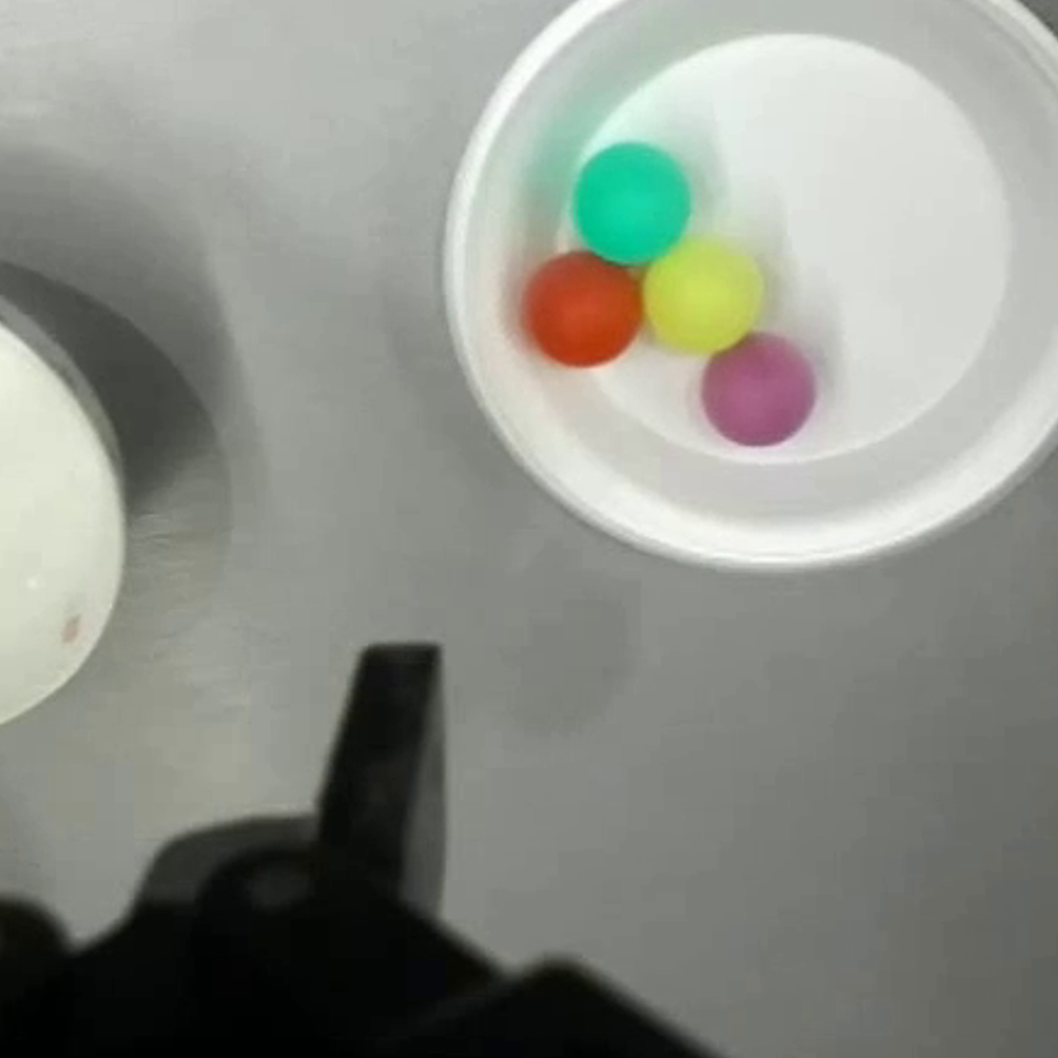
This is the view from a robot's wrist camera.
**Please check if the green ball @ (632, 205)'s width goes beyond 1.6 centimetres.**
yes

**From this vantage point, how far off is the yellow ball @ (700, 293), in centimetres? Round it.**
Its depth is about 58 centimetres.

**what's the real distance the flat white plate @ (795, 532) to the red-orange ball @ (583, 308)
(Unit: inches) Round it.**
~5 inches

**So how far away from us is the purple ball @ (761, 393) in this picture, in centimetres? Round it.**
Looks like 59 centimetres.

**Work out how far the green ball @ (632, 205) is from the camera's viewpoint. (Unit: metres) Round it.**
About 0.57 metres from the camera.

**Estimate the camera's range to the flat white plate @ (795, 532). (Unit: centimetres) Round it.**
63 centimetres.

